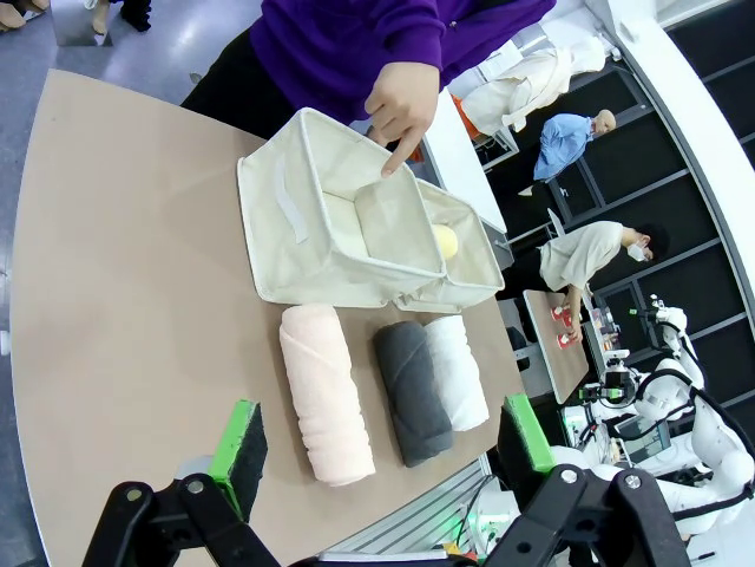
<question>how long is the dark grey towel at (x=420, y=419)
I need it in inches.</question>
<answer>approx. 8.1 in</answer>
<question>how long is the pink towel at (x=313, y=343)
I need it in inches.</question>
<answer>approx. 8.5 in</answer>
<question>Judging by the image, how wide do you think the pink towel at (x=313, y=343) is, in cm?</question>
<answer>approx. 7.4 cm</answer>
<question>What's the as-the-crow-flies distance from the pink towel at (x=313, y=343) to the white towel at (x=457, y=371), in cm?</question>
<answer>approx. 34.1 cm</answer>
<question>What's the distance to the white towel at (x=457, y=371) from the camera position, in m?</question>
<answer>approx. 0.739 m</answer>
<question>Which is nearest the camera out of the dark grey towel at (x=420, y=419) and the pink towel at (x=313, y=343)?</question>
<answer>the pink towel</answer>
